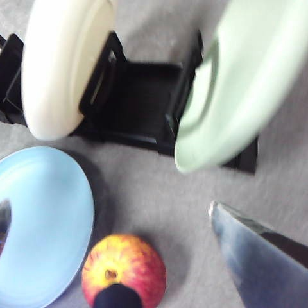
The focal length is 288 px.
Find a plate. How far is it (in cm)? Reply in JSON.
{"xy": [38, 212], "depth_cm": 36.8}
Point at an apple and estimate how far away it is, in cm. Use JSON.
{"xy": [124, 266], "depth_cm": 23.7}
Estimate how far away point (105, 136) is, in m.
0.358
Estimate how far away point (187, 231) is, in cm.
29.0
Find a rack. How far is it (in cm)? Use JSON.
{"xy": [140, 96], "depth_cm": 37.4}
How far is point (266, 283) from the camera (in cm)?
9.6
